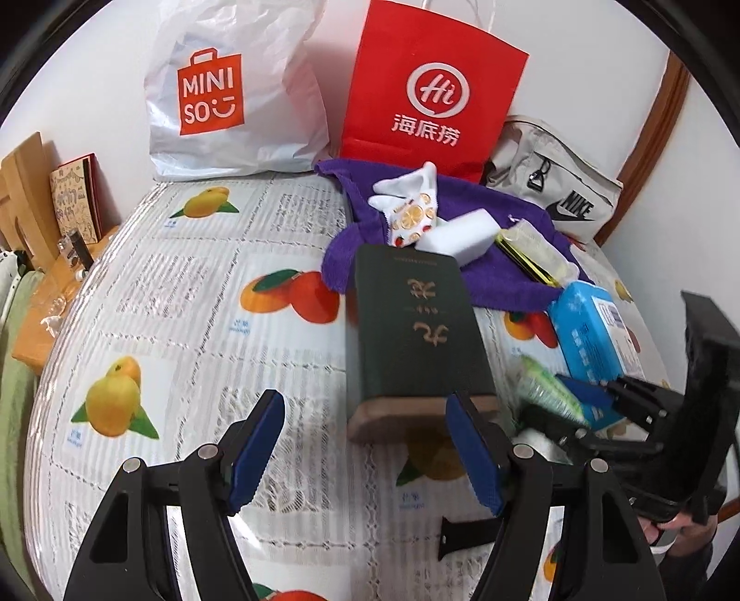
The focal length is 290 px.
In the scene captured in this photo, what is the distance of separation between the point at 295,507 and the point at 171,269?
0.736 feet

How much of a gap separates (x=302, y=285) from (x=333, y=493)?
0.536 ft

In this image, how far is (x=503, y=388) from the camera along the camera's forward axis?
0.22 m

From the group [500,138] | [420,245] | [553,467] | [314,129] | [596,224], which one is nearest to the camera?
[553,467]

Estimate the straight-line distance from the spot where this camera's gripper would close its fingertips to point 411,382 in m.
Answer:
0.02

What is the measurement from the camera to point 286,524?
13.1 centimetres

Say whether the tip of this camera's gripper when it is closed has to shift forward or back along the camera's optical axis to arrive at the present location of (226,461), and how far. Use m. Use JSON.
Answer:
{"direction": "back", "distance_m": 0.062}

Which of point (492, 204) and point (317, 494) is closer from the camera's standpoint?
point (317, 494)

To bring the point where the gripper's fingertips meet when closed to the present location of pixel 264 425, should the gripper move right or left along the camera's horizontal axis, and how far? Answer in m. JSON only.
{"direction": "left", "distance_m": 0.035}

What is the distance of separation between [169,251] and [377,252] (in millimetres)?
209

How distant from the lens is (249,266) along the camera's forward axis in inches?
9.35

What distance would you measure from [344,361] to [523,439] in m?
0.15

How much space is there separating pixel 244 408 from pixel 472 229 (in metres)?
0.23

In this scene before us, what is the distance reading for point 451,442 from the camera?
18.5 centimetres

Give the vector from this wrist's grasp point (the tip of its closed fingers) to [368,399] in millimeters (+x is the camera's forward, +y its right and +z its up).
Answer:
(0, 2, -2)

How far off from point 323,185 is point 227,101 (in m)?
0.17

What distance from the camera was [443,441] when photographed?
0.603ft

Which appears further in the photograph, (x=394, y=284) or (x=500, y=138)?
(x=500, y=138)

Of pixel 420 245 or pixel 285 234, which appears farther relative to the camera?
pixel 285 234

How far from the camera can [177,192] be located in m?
0.28

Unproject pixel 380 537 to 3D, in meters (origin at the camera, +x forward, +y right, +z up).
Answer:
(0.137, 0.009, -0.132)

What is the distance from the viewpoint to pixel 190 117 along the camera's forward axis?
21.4 centimetres

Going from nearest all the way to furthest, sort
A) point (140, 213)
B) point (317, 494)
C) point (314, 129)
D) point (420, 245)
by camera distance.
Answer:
point (317, 494) < point (420, 245) < point (140, 213) < point (314, 129)

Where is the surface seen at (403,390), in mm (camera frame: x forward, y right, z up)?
(134, 18, -33)

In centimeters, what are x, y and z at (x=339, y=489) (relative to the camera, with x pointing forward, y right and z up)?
(15.2, -1.6, -10.3)

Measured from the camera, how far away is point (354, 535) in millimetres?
135

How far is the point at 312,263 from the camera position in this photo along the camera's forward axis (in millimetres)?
254
